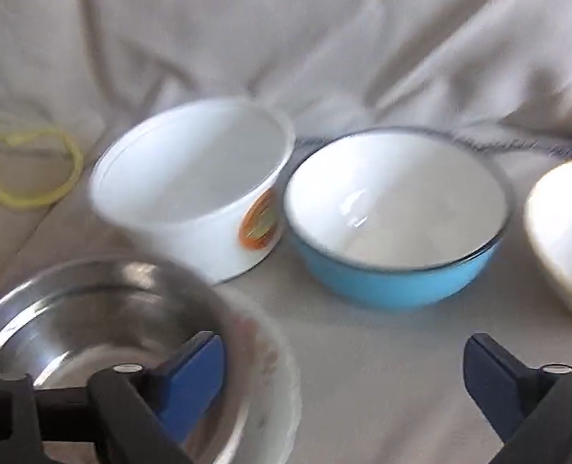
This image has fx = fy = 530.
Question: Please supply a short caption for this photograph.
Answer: Assorted bowls before a robotic gripper

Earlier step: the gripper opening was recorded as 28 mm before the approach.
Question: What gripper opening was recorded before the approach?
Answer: The recorded gripper opening was 28 mm.

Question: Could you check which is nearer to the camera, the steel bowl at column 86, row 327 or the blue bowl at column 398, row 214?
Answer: steel bowl

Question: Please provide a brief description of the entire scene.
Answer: Several bowls, including a shiny metal one and others with white interiors, rest on a pale, greyish cloth surface. Wrinkled fabric fills the background, and a yellow loop lies at the left. The two dark fingers of a gripper are visible at the lower edge of the view.

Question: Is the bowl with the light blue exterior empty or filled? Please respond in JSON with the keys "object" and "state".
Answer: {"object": "bowl with light blue exterior", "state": "empty"}

